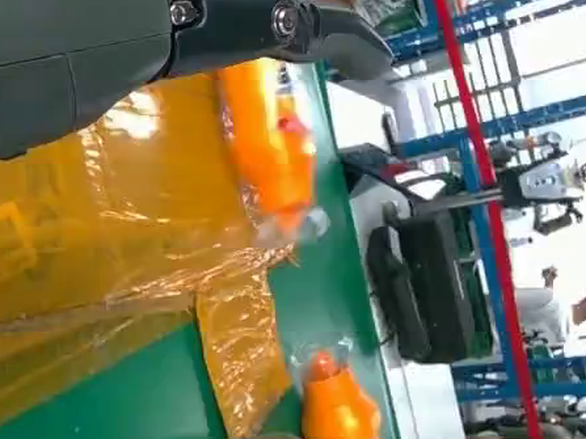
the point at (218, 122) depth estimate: 49.8 cm
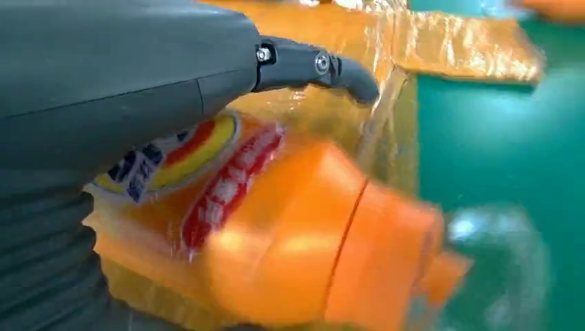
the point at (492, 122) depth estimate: 16.9 cm
